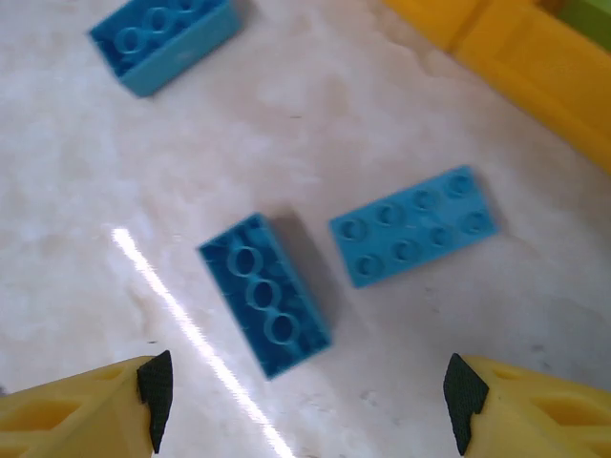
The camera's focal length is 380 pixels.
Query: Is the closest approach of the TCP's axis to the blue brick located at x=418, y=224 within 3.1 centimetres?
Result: no
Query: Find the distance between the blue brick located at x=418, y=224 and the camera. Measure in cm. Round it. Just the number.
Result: 15
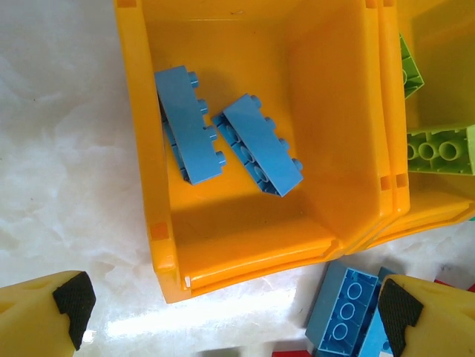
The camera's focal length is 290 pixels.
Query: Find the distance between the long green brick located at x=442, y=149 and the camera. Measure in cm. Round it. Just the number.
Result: 20
